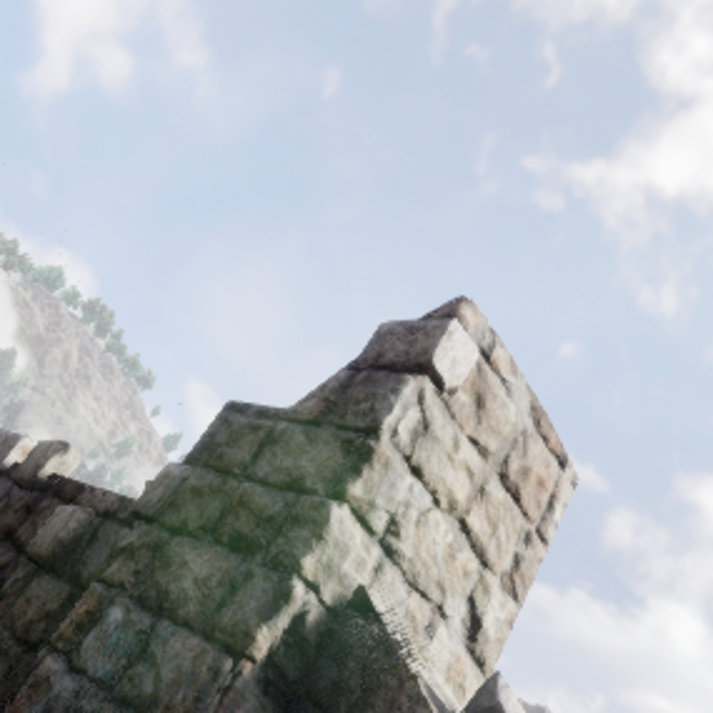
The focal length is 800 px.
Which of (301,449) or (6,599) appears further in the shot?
(6,599)

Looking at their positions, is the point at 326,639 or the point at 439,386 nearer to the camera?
the point at 326,639

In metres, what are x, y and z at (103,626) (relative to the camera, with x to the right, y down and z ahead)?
(-1.20, 1.22, 3.90)

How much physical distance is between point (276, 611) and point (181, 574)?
25.8 inches

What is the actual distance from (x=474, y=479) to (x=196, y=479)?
1.40m

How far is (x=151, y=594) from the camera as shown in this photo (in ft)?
12.7

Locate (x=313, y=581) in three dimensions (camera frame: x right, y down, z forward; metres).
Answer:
(-0.21, 0.88, 3.51)

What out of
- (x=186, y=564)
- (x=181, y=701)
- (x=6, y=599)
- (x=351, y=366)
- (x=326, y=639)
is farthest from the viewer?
(x=6, y=599)

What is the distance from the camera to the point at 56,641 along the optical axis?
401 centimetres

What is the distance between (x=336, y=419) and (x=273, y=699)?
3.98 ft

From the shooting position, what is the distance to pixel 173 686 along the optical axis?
3.39 metres

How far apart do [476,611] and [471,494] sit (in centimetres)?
53

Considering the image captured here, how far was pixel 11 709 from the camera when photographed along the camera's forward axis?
384 centimetres

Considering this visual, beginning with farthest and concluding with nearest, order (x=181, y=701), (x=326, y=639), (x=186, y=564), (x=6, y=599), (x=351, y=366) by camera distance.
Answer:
(x=6, y=599)
(x=351, y=366)
(x=186, y=564)
(x=326, y=639)
(x=181, y=701)

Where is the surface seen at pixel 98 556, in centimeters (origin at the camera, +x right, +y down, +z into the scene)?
(-158, 117, 494)

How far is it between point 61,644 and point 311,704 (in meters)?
1.36

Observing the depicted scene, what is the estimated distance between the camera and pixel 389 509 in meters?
3.79

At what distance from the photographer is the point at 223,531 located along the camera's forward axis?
389 centimetres

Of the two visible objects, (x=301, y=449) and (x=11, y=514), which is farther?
(x=11, y=514)

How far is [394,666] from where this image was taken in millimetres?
3299

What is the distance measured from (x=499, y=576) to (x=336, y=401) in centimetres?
113

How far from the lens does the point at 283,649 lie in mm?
3413

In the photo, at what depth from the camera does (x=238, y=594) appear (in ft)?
11.6
